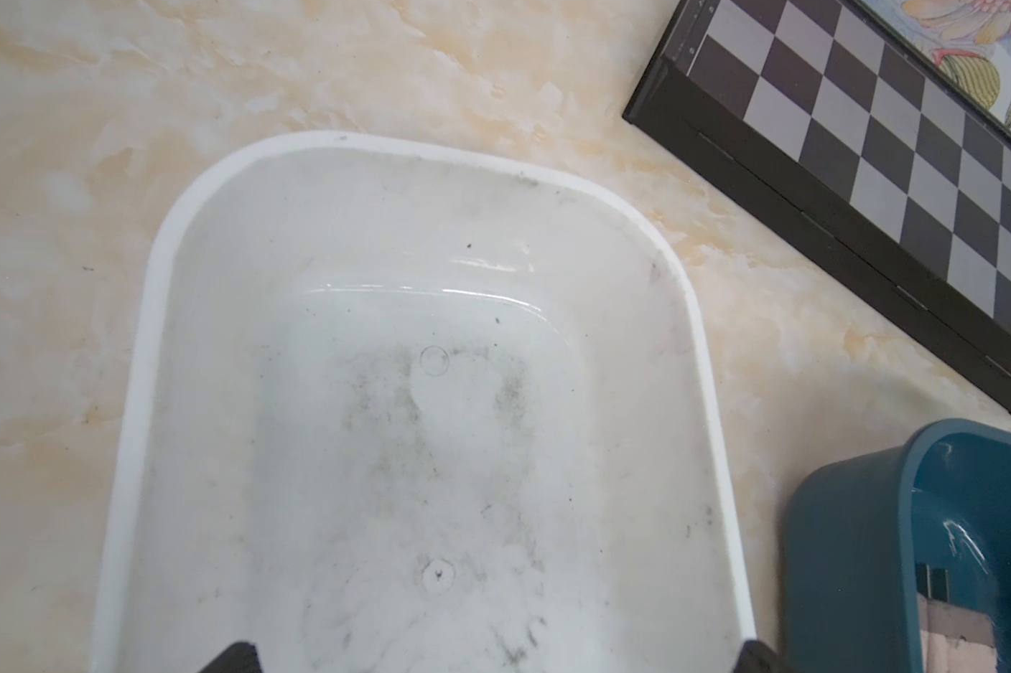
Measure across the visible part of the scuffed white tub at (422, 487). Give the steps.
Real size ~ 16.3 cm
Edges: (114, 485), (729, 485)
Size in the image = 729 - 114 = 615 px
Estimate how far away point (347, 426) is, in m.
0.184
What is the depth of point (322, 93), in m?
0.217
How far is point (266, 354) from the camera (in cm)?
18.2
